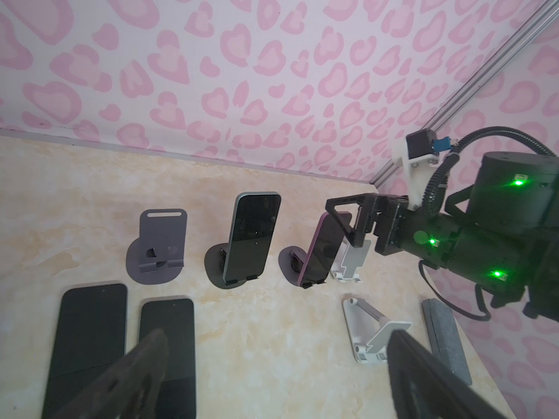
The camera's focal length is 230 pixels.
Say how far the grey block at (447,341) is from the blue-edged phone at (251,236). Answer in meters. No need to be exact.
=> 0.51
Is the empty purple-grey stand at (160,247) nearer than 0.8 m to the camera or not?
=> yes
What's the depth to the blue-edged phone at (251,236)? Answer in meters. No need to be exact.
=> 0.35
